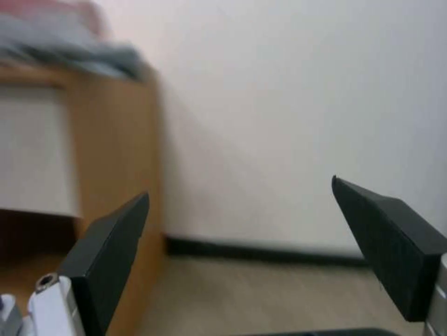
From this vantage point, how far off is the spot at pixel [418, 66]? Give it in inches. Around 23.0in
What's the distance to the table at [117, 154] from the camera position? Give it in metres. Around 0.430m
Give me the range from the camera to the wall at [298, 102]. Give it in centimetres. Around 63.9cm
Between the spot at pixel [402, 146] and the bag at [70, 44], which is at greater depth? The spot at pixel [402, 146]
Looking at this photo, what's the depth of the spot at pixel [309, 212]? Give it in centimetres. Around 73.5cm
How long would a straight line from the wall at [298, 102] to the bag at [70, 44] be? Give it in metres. Around 0.540m
